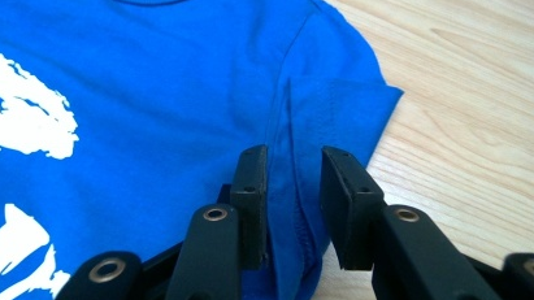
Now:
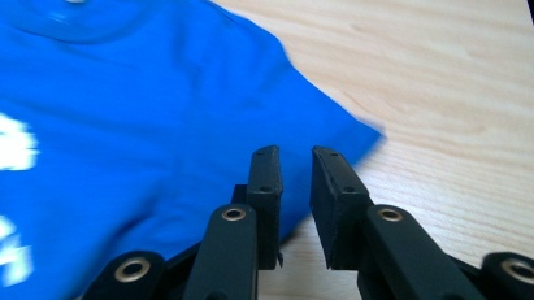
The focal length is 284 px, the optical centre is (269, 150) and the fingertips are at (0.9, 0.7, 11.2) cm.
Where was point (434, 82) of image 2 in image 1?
[520, 111]
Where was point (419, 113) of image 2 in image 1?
[504, 148]
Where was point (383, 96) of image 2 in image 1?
[466, 120]
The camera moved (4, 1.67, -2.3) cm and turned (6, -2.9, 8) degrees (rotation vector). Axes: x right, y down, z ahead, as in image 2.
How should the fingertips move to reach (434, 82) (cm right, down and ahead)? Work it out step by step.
Same point in image 1: (520, 111)
Lens distortion: small
Without the rotation = (520, 111) rotated by (-6, 2.9, -8) degrees = (536, 103)
Disparity in x = 536 - 434 = 102 px
Pixels from centre = 536 - 269 = 267 px
Depth = (focal length * move right - pixels from centre * move ahead) / disparity = (284 * 4 - 267 * (-2.3)) / 102 = (1136 - (-614.1)) / 102 = 1750.1 / 102 = 17.2 cm
Right of the camera = (x - centre x) * depth / focal length = (434 - 269) * 17.2 / 284 = 10.0 cm
Down from the camera = (y - centre y) * depth / focal length = (82 - 150) * 17.2 / 284 = -4.1 cm
Offset = (right, down, depth) - fingertips = (10.0, -4.1, 17.2) - (0.9, 0.7, 11.2) = (9.1, -4.8, 6.0) cm
Between the fingers? no
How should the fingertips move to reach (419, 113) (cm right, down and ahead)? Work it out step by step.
Same point in image 1: (504, 148)
Lens distortion: small
Without the rotation = (504, 148) rotated by (-6, 2.9, -8) degrees = (528, 143)
Disparity in x = 528 - 419 = 109 px
Pixels from centre = 528 - 269 = 259 px
Depth = (focal length * move right - pixels from centre * move ahead) / disparity = (284 * 4 - 259 * (-2.3)) / 109 = (1136 - (-595.7)) / 109 = 1731.7 / 109 = 15.9 cm
Right of the camera = (x - centre x) * depth / focal length = (419 - 269) * 15.9 / 284 = 8.4 cm
Down from the camera = (y - centre y) * depth / focal length = (113 - 150) * 15.9 / 284 = -2.1 cm
Offset = (right, down, depth) - fingertips = (8.4, -2.1, 15.9) - (0.9, 0.7, 11.2) = (7.5, -2.8, 4.7) cm
Between the fingers? no
